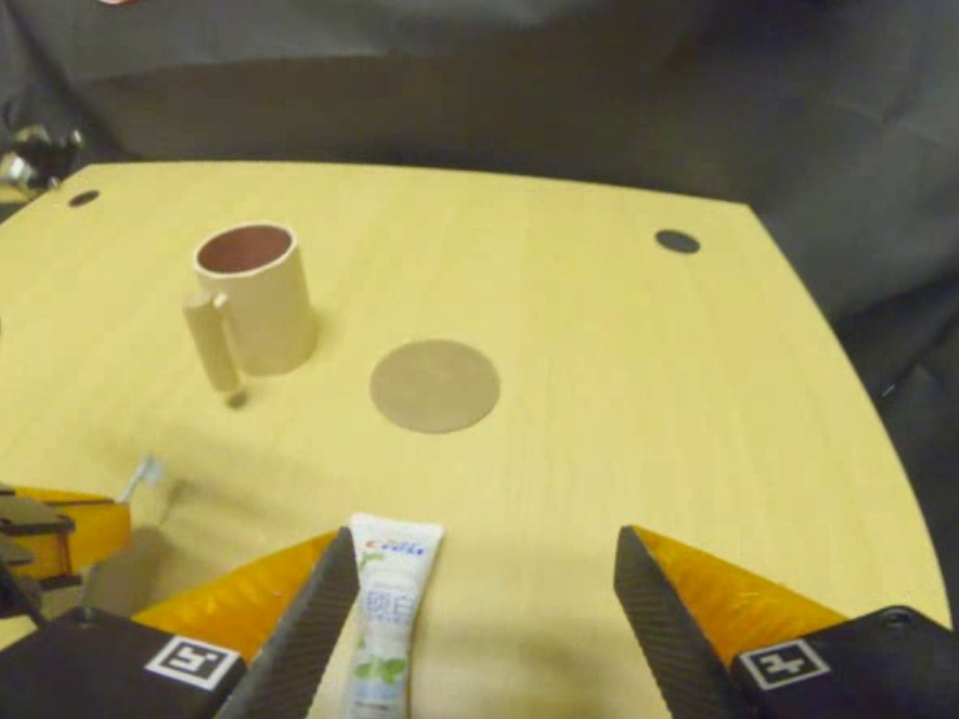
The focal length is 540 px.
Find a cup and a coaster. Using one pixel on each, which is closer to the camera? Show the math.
Cup: pixel (244, 305), depth ≈ 33.9 cm
Coaster: pixel (432, 378), depth ≈ 38.6 cm
Depths: 33.9 < 38.6
Closer: cup
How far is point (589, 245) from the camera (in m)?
0.555
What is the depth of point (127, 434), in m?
0.329
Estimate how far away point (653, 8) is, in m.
0.489
